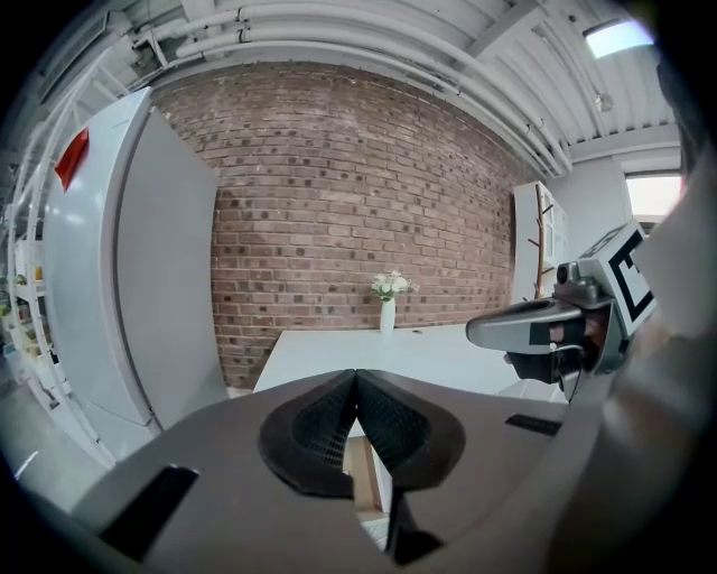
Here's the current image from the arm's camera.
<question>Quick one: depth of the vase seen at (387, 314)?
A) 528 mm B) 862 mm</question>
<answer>B) 862 mm</answer>
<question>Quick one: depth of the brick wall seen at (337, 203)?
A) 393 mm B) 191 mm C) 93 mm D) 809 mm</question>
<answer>D) 809 mm</answer>
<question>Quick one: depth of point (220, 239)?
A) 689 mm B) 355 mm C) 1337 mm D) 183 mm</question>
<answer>A) 689 mm</answer>
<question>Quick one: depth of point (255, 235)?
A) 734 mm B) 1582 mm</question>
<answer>A) 734 mm</answer>
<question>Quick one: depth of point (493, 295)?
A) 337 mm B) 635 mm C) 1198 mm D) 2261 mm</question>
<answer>C) 1198 mm</answer>
